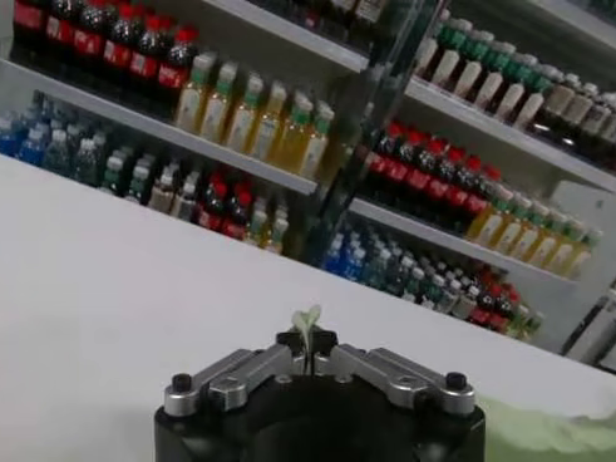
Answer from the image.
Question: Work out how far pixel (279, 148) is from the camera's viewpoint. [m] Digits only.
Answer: 1.174

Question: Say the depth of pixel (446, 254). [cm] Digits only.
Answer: 158.6

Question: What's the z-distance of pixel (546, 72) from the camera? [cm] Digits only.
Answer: 123.9

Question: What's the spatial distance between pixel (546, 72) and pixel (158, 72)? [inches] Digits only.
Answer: 42.9

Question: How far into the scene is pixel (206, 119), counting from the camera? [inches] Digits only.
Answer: 43.6

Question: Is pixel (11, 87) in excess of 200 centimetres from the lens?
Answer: Nope.

